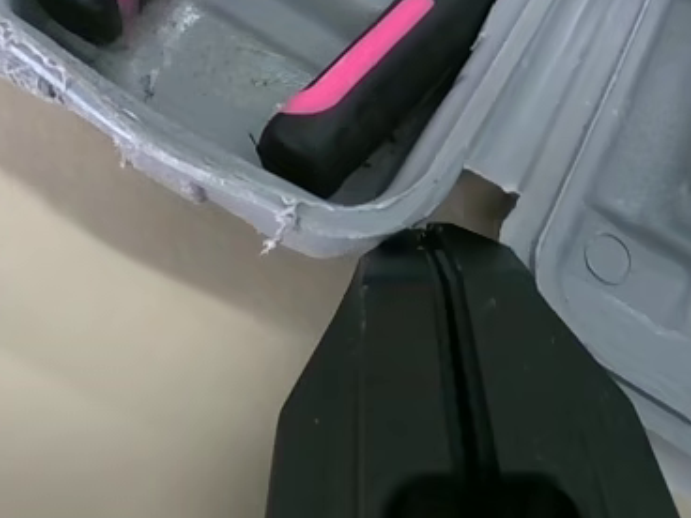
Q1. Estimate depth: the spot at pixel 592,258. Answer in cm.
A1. 10.6 cm

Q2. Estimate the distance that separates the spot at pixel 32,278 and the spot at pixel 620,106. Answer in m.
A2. 0.091 m

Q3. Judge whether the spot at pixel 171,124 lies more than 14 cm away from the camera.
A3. nope

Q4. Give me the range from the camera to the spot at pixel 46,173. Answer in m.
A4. 0.113 m

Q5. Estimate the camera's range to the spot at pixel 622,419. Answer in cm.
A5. 6.3 cm

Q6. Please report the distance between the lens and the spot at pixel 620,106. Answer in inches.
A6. 4.3 in

